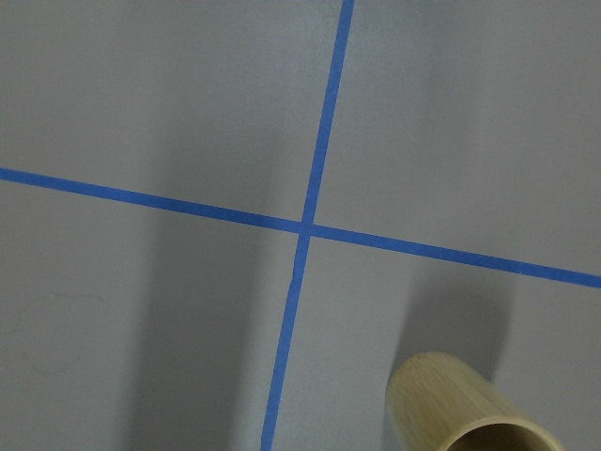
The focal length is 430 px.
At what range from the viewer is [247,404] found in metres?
0.364

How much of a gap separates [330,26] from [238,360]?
290 mm

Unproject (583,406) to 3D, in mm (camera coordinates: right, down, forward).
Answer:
(233, 150, 357)

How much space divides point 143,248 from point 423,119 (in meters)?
0.259

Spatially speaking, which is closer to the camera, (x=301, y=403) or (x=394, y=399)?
(x=394, y=399)

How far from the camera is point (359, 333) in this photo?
36.2 centimetres

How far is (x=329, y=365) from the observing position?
1.189ft

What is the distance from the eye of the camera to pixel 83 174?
0.369 m

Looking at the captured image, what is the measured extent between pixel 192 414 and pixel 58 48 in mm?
332

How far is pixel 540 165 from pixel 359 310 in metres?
0.191

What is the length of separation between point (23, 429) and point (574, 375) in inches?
18.38

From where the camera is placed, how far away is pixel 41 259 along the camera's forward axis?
0.371 meters

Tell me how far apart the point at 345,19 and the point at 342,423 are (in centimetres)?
33.7

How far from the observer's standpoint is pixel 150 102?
1.205ft

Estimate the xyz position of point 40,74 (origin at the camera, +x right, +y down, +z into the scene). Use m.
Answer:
(-0.223, -0.128, 0.370)

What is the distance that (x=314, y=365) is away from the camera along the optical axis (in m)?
0.363

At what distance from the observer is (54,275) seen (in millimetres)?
370

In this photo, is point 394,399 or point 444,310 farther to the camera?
point 444,310

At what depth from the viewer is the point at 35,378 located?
1.215ft

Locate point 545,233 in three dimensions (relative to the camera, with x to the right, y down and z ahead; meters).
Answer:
(0.201, 0.008, 0.357)
